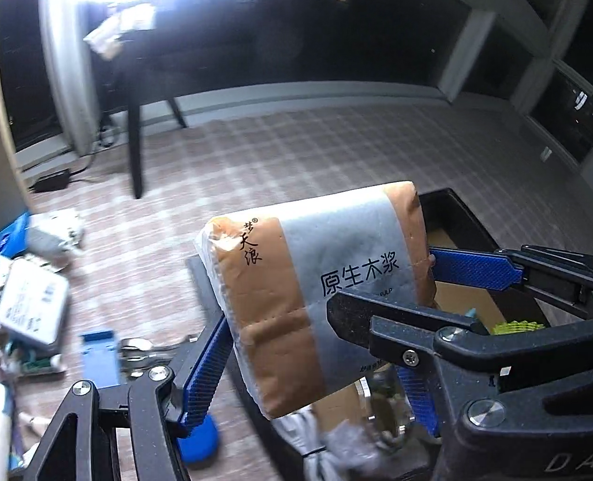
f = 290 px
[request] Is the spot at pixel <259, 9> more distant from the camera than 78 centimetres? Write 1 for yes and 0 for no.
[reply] 0
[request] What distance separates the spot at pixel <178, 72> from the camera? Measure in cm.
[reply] I'd say 36.5 centimetres.
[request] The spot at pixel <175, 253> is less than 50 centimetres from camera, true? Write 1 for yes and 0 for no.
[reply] 1
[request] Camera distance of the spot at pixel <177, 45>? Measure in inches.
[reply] 12.8 inches or so.
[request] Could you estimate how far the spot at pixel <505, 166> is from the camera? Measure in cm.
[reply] Estimated at 52.5 centimetres.
